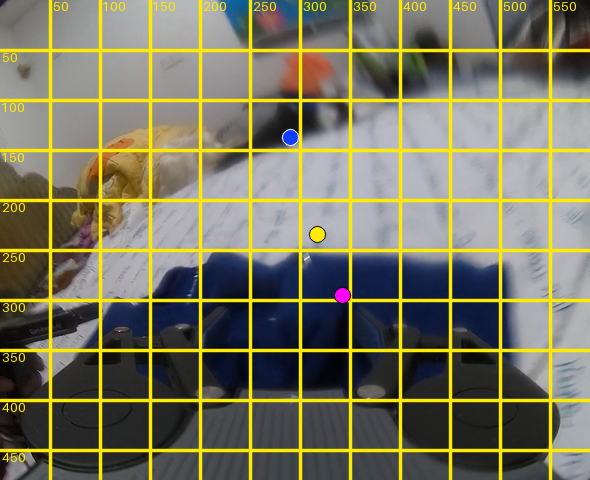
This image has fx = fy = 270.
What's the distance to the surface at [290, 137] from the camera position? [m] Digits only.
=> 0.660
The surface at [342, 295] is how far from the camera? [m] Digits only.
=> 0.201
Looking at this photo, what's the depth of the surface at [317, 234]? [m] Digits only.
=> 0.293
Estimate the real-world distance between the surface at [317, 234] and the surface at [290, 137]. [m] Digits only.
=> 0.454
